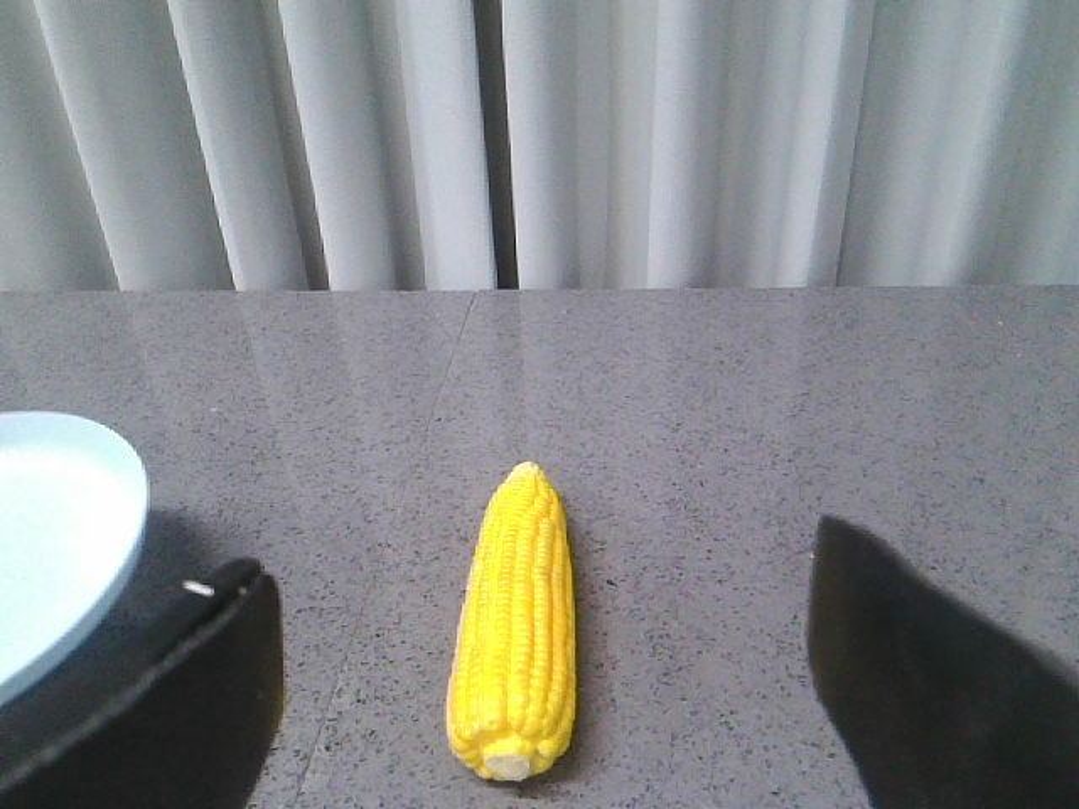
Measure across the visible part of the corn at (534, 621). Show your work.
True size ≈ 5.1 cm
Edge pixels: (461, 621), (577, 621)
Size in the image = 577 - 461 = 116 px
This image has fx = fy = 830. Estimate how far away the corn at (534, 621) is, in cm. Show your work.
Depth = focal length * true size / size in the image = 830 * 5.1 / 116 = 36.5 cm
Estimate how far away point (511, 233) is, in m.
0.738
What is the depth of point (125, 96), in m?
0.693
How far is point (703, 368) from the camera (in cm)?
60.2
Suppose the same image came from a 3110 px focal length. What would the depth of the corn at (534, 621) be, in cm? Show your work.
Depth = focal length * true size / size in the image = 3110 * 5.1 / 116 = 136.7 cm
